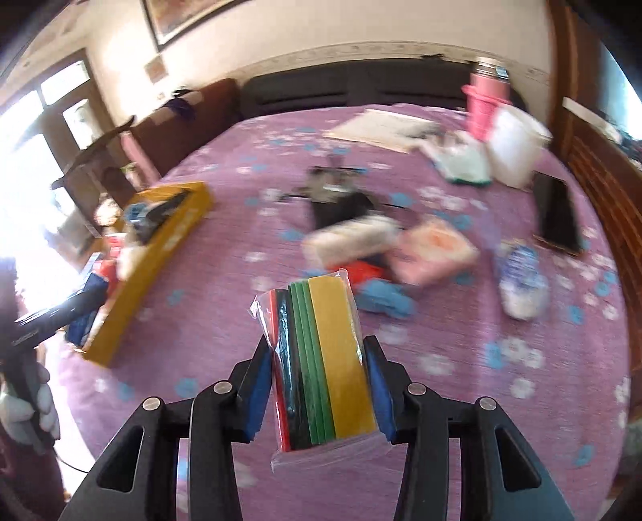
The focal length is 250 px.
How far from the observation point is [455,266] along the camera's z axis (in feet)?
0.62

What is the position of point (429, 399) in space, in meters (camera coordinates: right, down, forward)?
(0.037, 0.041, 0.068)

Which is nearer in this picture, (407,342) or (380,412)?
(380,412)

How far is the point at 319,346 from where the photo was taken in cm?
10.2

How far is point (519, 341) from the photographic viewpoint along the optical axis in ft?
0.50

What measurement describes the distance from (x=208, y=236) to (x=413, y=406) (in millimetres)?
323

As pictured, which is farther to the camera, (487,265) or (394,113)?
(394,113)

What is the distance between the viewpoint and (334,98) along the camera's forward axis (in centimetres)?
121.0

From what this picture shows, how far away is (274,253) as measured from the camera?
10.56 inches

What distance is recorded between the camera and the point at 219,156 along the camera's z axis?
519 millimetres

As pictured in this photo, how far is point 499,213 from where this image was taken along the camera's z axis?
9.29 inches

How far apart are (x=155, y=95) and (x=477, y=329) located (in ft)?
10.10

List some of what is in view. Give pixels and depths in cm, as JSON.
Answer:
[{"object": "bagged coloured sheets", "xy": [321, 360], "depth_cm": 10.1}]

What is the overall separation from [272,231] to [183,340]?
0.536 feet

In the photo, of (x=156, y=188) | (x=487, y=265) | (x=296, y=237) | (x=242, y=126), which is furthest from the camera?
(x=242, y=126)

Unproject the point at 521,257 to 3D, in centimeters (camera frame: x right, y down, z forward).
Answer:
(18.3, -1.7, 16.5)

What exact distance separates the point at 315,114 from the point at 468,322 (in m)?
0.64

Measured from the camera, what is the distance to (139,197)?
41.6 centimetres
